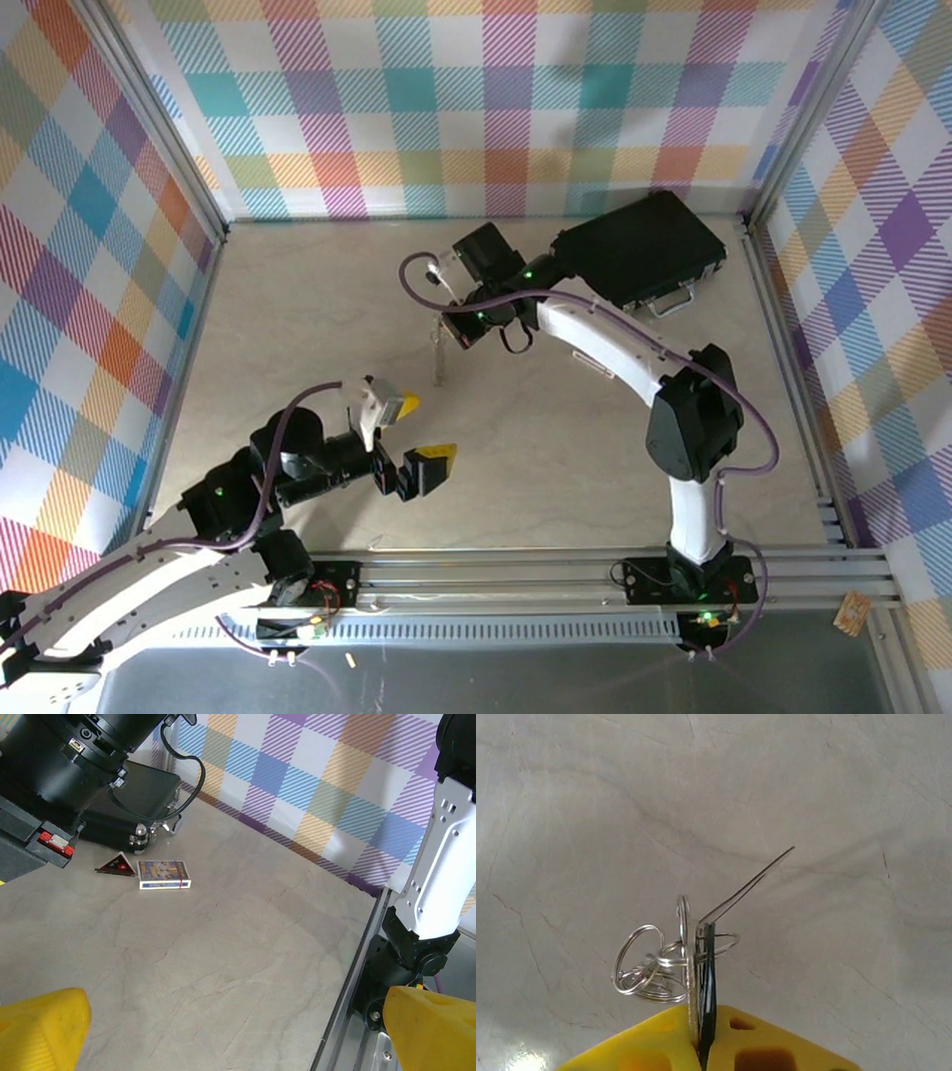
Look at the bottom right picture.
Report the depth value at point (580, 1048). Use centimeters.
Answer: 26.2 cm
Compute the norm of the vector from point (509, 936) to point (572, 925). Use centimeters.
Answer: 4.8 cm
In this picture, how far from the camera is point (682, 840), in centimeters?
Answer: 27.8 cm
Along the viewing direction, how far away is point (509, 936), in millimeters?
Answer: 278 mm
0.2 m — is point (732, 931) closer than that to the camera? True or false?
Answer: false
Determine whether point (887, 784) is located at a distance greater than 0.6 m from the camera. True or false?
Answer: false
